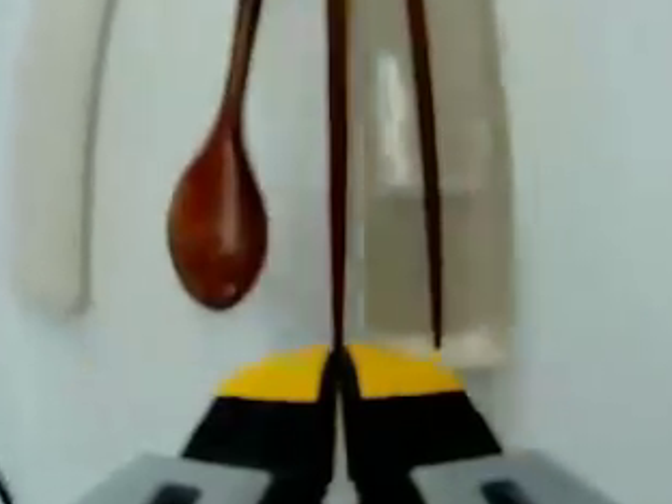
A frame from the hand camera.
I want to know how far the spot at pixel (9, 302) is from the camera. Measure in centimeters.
19cm

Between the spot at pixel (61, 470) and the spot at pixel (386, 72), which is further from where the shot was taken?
the spot at pixel (61, 470)

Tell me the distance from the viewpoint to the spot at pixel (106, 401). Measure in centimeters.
19cm

